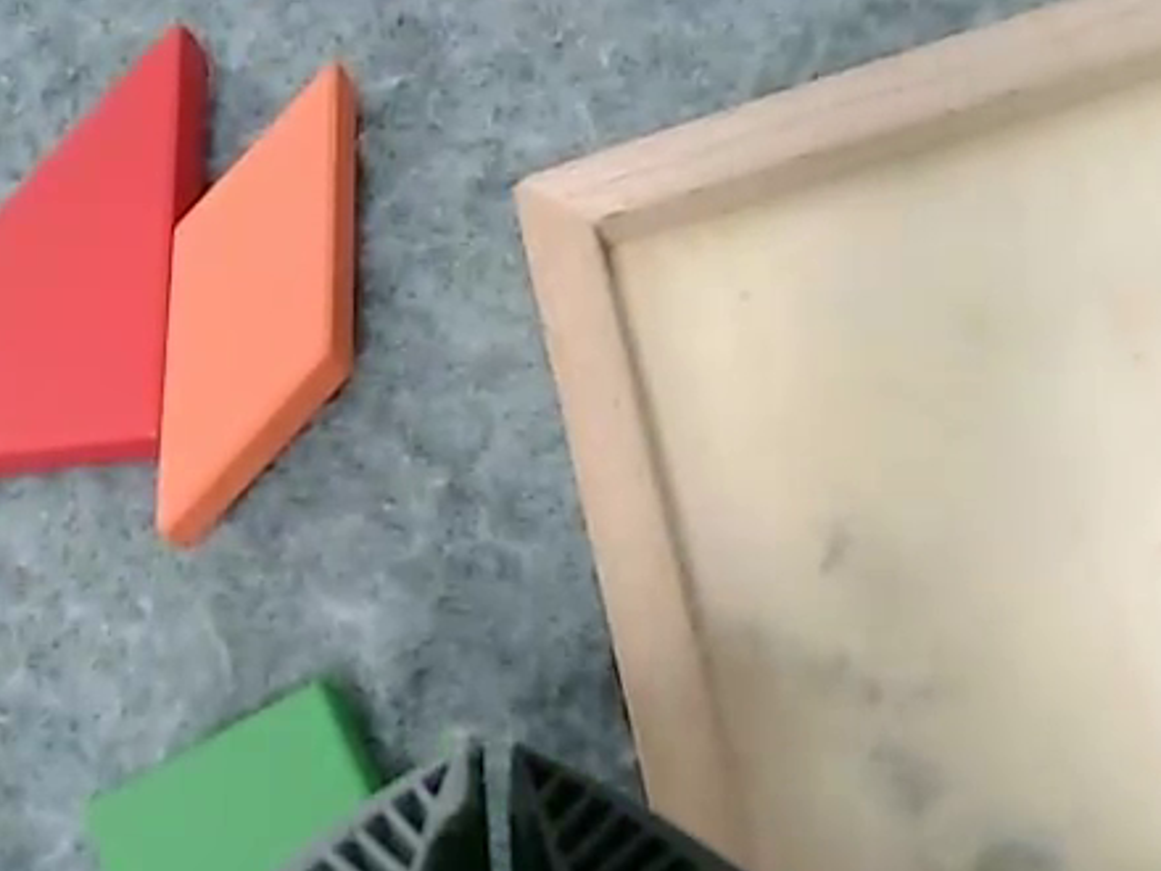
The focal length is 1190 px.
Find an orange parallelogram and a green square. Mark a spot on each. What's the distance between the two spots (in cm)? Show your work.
Orange parallelogram: pixel (262, 291), depth ≈ 16.3 cm
Green square: pixel (230, 808), depth ≈ 14.6 cm
Difference across the image ≈ 6.8 cm
Depth difference = 16.3 − 14.6 = 1.7 cm
Total distance = √(difference across the image² + depth difference²) = √(6.8² + 1.7²) = 7.0 cm
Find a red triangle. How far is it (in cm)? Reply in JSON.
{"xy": [27, 333], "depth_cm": 17.1}
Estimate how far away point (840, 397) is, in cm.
15.1
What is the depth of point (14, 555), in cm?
16.8
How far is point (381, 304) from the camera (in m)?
0.166
